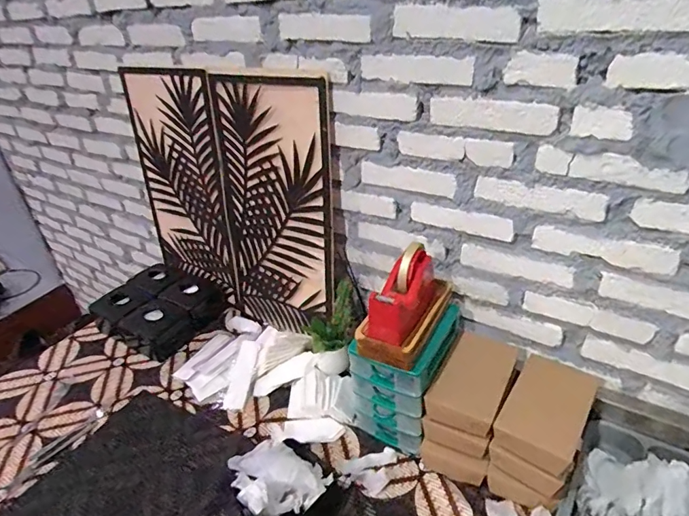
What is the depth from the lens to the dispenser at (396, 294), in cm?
73.7
